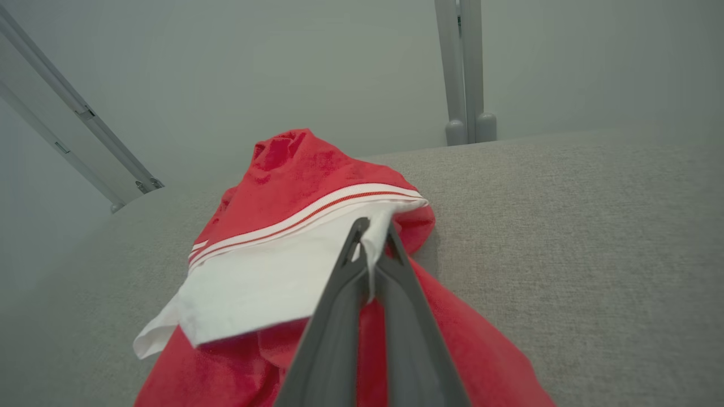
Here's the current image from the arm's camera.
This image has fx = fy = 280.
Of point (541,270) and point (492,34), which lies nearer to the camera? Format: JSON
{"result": "point (541,270)"}
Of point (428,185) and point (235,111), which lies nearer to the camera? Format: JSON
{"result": "point (428,185)"}
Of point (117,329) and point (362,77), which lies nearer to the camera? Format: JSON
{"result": "point (117,329)"}
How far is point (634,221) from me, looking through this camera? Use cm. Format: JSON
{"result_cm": 15.9}
